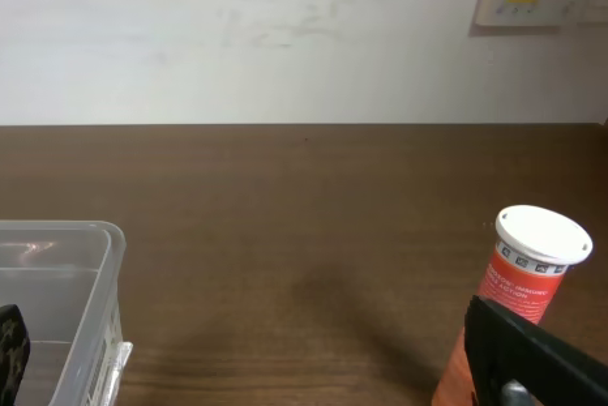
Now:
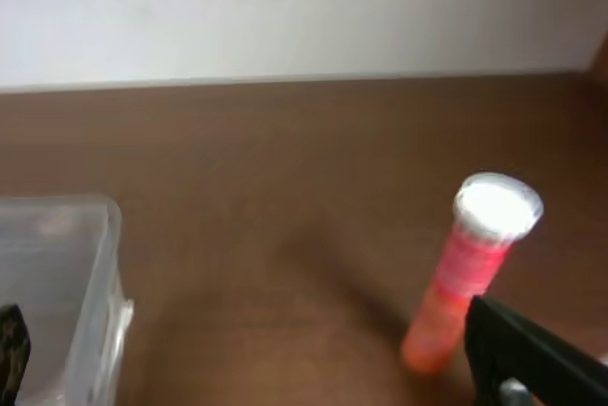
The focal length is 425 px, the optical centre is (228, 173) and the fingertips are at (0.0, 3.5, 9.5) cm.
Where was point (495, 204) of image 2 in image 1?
[543, 228]
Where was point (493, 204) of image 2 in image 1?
[541, 228]
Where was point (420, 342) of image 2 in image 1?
[452, 398]
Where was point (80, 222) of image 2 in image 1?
[80, 247]
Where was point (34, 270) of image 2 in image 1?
[29, 298]
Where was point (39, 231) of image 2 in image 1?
[38, 255]
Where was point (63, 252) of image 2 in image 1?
[61, 278]
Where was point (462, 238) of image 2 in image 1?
[508, 262]
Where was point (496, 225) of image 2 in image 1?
[546, 250]
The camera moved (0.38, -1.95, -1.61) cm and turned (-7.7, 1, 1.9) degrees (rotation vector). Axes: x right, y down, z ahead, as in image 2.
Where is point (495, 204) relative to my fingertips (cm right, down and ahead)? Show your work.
Same point in image 1: (543, 228)
Lens distortion: small
Without the rotation = (543, 228) rotated by (7.7, -1, -1.9) degrees = (530, 160)
Parallax in y = 160 - 204 = -44 px
Pixels from centre = 160 - 173 = -13 px
Depth = (focal length * move down - pixels from centre * move ahead) / parallax = (425 * (-1.95) - (-13) * (-1.61)) / (-44) = (-828.75 - 20.93) / (-44) = -849.68 / (-44) = 19.3 cm
Right of the camera = (x - centre x) * depth / focal length = (495 - 228) * 19.3 / 425 = 12.1 cm
Down from the camera = (y - centre y) * depth / focal length = (204 - 173) * 19.3 / 425 = 1.4 cm
From the fingertips = (right, down, depth) - fingertips = (12.1, 1.4, 19.3) - (0.0, 3.5, 9.5) = (12.1, -2.1, 9.8) cm
Between the fingers? no
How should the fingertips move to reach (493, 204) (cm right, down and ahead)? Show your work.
Same point in image 1: (541, 228)
Lens distortion: small
Without the rotation = (541, 228) rotated by (7.7, -1, -1.9) degrees = (528, 160)
Parallax in y = 160 - 204 = -44 px
Pixels from centre = 160 - 173 = -13 px
Depth = (focal length * move down - pixels from centre * move ahead) / parallax = (425 * (-1.95) - (-13) * (-1.61)) / (-44) = (-828.75 - 20.93) / (-44) = -849.68 / (-44) = 19.3 cm
Right of the camera ~ 12.2 cm
Down from the camera ~ 1.4 cm
From the fingertips = (right, down, depth) - fingertips = (12.2, 1.4, 19.3) - (0.0, 3.5, 9.5) = (12.2, -2.1, 9.8) cm
Between the fingers? no
